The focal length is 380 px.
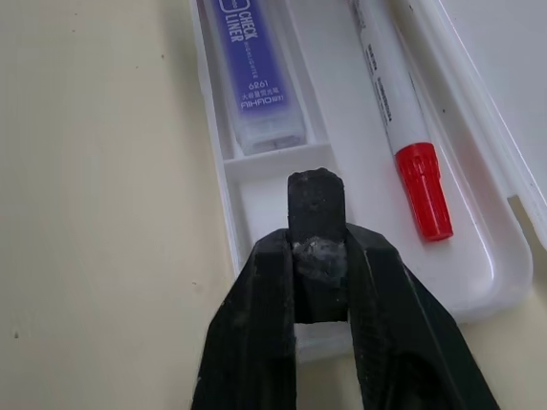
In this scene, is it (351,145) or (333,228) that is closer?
(333,228)

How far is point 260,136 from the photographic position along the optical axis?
0.454ft

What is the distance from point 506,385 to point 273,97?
0.411ft

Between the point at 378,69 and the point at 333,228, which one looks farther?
the point at 378,69

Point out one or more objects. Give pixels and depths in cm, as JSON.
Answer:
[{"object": "small black block", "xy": [315, 211], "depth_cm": 9.3}, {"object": "red marker", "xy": [394, 115], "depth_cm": 14.1}]

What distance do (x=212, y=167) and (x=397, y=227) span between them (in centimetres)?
7.2

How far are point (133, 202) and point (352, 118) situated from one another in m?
0.090

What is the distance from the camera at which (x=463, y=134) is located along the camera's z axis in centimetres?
13.9

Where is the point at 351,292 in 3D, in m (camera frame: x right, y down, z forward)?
(0.017, 0.019, 0.082)

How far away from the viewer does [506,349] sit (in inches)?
4.79

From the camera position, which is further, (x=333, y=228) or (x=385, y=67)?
(x=385, y=67)

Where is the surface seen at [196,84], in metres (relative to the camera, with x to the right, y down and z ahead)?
(-0.033, -0.051, 0.159)

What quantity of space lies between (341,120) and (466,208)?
5.6 cm

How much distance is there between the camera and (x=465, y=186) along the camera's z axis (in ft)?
0.443

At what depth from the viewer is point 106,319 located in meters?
0.125

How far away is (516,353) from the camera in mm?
121

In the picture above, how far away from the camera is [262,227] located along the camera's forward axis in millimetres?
132

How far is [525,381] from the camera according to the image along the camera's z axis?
0.119m
